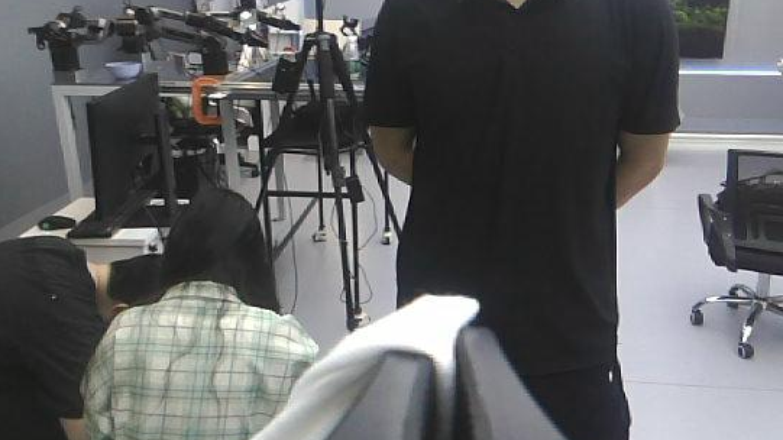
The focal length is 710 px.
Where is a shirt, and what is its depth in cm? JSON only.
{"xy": [515, 99], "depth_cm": 101.0}
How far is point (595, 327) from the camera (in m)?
1.160
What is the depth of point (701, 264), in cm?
353.0
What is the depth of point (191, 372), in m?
1.091
